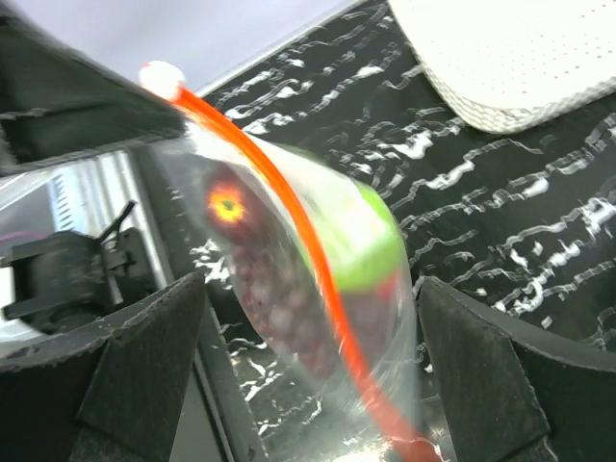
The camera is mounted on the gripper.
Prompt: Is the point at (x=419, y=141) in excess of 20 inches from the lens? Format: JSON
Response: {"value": false}

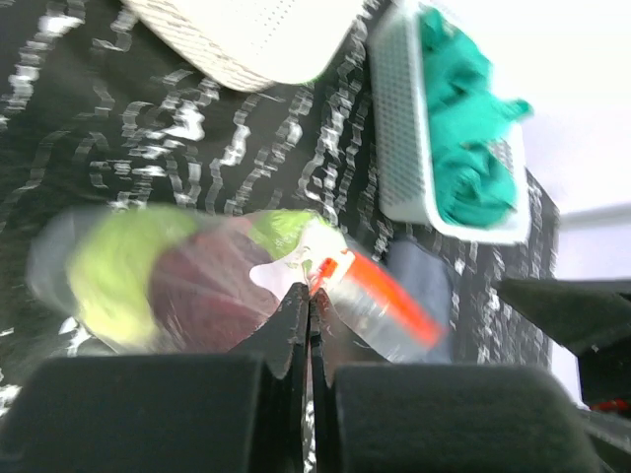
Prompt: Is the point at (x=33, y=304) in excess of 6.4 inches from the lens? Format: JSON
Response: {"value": true}

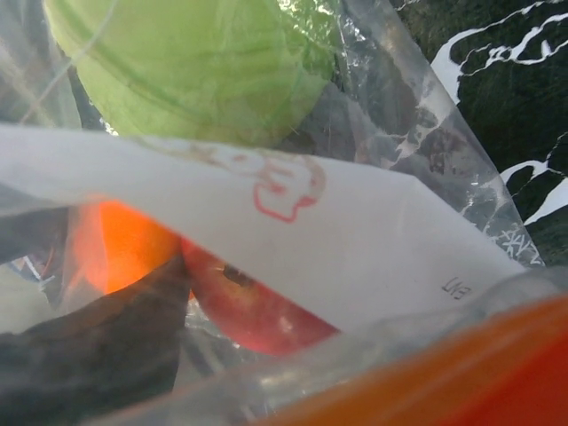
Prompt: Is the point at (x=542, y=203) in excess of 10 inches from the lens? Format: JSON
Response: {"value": false}

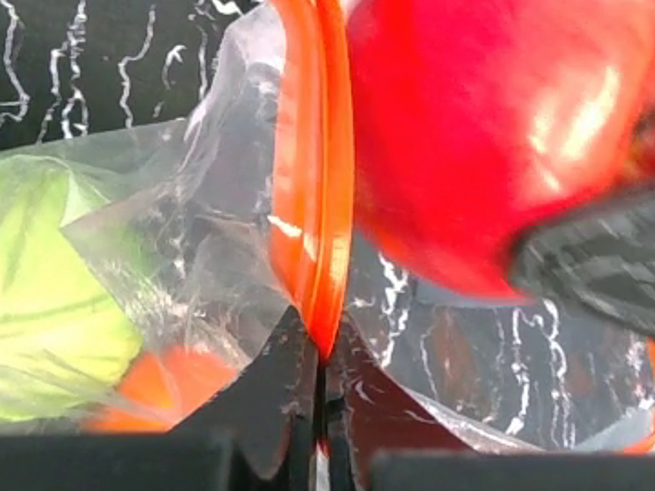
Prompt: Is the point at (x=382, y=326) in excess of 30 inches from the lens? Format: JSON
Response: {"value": false}

